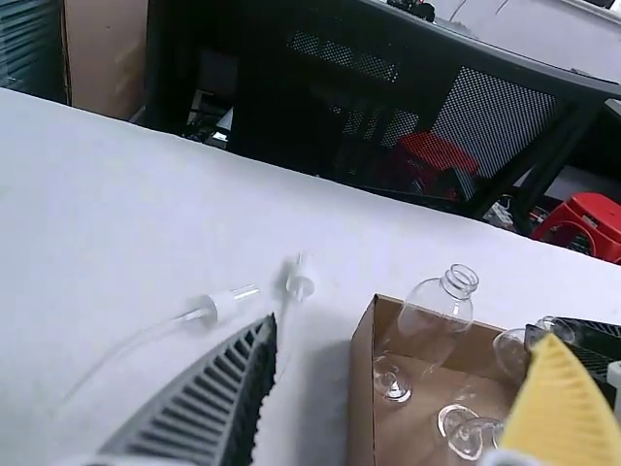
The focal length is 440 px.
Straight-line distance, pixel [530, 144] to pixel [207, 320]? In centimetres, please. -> 52.1 cm.
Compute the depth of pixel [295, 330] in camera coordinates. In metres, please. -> 0.339 m.
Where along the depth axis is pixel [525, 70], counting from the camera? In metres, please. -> 0.484 m.
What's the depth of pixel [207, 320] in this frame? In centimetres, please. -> 32.2 cm.
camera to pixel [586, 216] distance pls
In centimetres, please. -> 158.9 cm.
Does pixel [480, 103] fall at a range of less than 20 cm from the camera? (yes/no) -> No.
